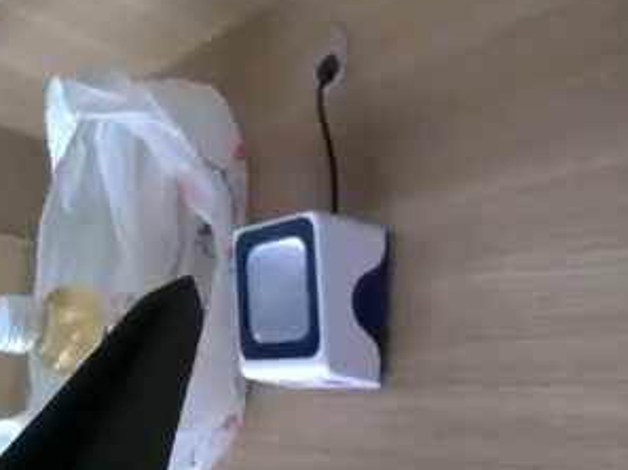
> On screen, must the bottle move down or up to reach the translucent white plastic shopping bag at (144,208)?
up
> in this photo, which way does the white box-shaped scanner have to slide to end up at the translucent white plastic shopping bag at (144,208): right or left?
left
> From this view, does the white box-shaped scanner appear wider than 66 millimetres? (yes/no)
yes
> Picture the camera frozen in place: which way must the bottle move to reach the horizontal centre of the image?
right
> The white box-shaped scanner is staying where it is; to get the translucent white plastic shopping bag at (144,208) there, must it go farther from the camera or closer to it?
closer
